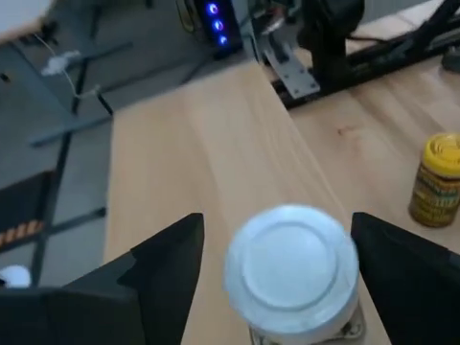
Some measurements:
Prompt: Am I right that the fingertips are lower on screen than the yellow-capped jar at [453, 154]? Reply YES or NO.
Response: YES

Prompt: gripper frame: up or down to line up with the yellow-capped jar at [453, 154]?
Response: down

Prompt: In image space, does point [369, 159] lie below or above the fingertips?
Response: above

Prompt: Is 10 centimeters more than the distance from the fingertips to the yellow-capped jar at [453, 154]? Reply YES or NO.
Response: NO

